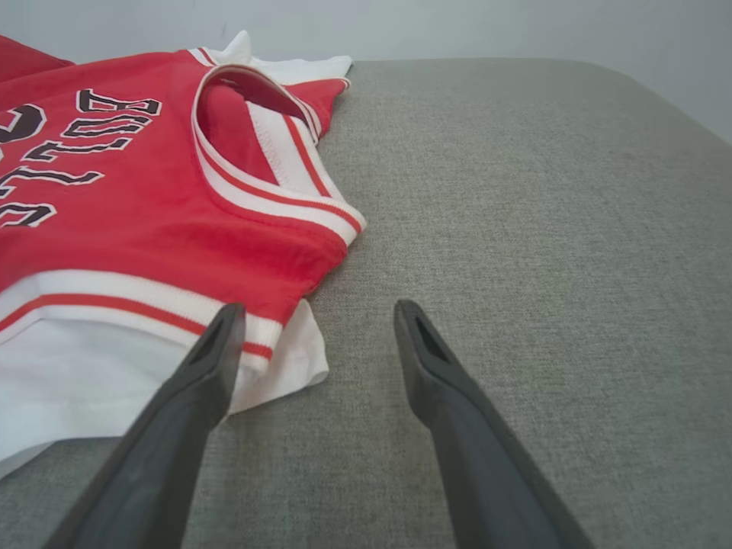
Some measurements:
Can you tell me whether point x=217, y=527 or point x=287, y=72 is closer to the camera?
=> Point x=217, y=527.
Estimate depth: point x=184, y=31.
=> 45.4 centimetres.
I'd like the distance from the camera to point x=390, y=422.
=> 12.4 centimetres.
